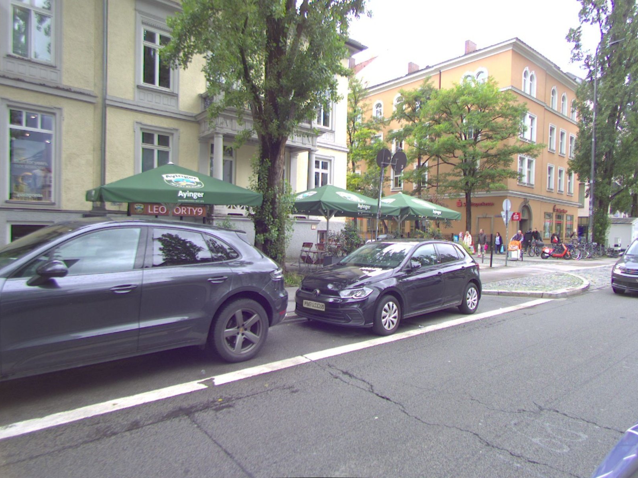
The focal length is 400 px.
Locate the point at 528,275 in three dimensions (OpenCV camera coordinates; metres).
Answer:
(7.37, 1.22, 13.84)

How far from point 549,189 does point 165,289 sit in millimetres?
41655

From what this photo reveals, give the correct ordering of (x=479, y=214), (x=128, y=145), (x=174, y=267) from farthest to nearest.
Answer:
1. (x=479, y=214)
2. (x=128, y=145)
3. (x=174, y=267)

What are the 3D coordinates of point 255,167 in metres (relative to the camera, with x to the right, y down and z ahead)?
(-1.70, -1.85, 10.53)

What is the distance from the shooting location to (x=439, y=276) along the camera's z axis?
22.1 feet

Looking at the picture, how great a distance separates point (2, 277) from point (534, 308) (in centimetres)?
866

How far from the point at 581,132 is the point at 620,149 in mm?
3838

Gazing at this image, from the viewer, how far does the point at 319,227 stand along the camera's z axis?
19972mm

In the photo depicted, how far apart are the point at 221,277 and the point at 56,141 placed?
1194cm

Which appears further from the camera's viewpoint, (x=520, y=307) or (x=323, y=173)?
(x=323, y=173)

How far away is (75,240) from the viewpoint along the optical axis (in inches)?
148

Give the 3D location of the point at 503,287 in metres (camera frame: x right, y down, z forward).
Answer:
(4.96, 1.25, 10.63)

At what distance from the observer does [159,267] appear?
4046mm

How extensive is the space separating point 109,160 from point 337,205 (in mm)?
8467

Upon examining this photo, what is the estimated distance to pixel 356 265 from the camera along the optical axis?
6821 millimetres

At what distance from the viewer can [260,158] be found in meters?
10.6

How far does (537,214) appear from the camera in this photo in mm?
36157

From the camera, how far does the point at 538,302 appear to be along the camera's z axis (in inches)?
359

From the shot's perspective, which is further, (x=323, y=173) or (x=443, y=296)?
(x=323, y=173)

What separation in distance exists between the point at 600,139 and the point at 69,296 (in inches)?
1349

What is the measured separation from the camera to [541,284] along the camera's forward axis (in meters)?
11.3

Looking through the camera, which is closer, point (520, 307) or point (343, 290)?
point (343, 290)

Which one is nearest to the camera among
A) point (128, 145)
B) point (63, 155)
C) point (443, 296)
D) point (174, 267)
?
point (174, 267)
